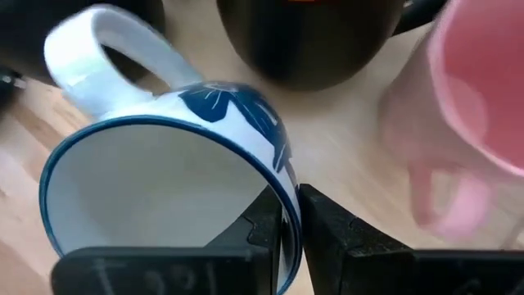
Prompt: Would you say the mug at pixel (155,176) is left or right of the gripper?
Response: left

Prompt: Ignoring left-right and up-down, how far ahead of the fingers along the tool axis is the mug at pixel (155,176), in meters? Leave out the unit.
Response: 0.010

